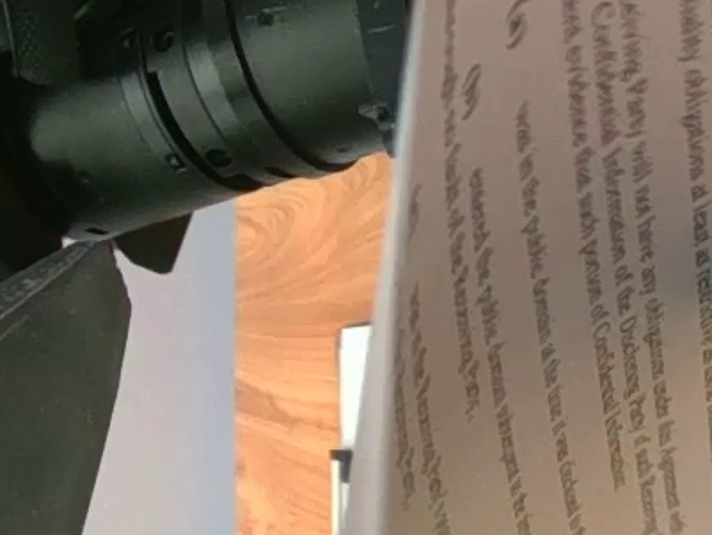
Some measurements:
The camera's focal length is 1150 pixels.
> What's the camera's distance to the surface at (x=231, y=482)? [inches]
about 35.4 in
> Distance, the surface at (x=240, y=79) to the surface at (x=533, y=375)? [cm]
about 12.0 cm
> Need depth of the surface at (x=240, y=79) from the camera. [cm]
about 23.4 cm
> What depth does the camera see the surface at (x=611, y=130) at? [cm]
about 12.5 cm
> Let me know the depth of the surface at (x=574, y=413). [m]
about 0.141 m
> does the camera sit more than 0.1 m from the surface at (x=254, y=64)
yep
